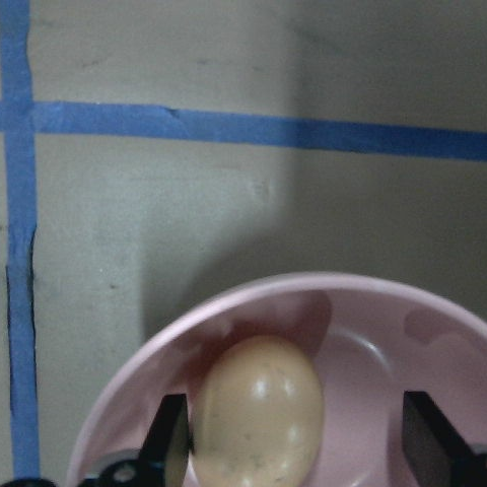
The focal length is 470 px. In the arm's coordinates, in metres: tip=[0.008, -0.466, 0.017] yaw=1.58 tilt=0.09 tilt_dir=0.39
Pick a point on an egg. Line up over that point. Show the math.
Egg: at (259, 401)
Going straight down, the gripper lands at: (292, 413)
Offset right in the picture ≈ -0.012 m
Offset up in the picture ≈ 0.014 m
Picture right, in the arm's axes = (cos(yaw), sin(yaw)) = (cos(1.58), sin(1.58)) = (-0.009, 1.000)
Picture up, in the arm's axes = (-sin(yaw), cos(yaw)) = (-1.000, -0.009)
Move = offset right × picture right + offset up × picture up = -0.012 × (-0.009, 1.000) + 0.014 × (-1.000, -0.009) = (-0.014, -0.012) m
New position = tip + move = (0.008, -0.466) + (-0.014, -0.012) = (-0.006, -0.478) m
Length of the move = √((-0.014)² + (-0.012)²) = 0.018 m
Lined up to begin with (within 0.02 m)? 0.018 < 0.02, so yes
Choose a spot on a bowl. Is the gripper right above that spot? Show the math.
Bowl: at (380, 339)
Going straight down, the gripper lands at: (292, 413)
Offset right in the picture ≈ 0.031 m
Offset up in the picture ≈ 0.024 m
Picture right, in the arm's axes = (cos(yaw), sin(yaw)) = (cos(1.58), sin(1.58)) = (-0.009, 1.000)
Picture up, in the arm's axes = (-sin(yaw), cos(yaw)) = (-1.000, -0.009)
Move = offset right × picture right + offset up × picture up = 0.031 × (-0.009, 1.000) + 0.024 × (-1.000, -0.009) = (-0.024, 0.031) m
New position = tip + move = (0.008, -0.466) + (-0.024, 0.031) = (-0.016, -0.435) m
Length of the move = √((-0.024)² + 0.031²) = 0.039 m
Lined up (within 0.02 m)? 0.039 ≥ 0.02, so no
